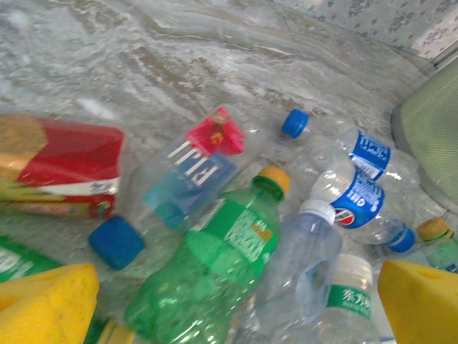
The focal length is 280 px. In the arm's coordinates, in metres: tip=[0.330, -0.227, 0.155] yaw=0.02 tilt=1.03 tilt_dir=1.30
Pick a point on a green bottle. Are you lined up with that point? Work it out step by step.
Green bottle: at (207, 279)
Where the gripper would land, going straight down: (170, 300)
Offset right in the image ~ 0.020 m
Offset up in the image ~ 0.013 m
Image right, in the arm's axes = (cos(yaw), sin(yaw)) = (cos(0.02), sin(0.02)) = (1.000, 0.020)
Image up, in the arm's axes = (-sin(yaw), cos(yaw)) = (-0.020, 1.000)
Move = offset right * image right + offset up * image up = 0.020 * (1.000, 0.020) + 0.013 * (-0.020, 1.000) = (0.020, 0.013) m
Target = tip + move = (0.330, -0.227) + (0.020, 0.013) = (0.350, -0.214) m
Length of the move = sqrt(0.020**2 + 0.013**2) = 0.024 m
Lined up (within 0.02 m)? 0.024 >= 0.02, so no
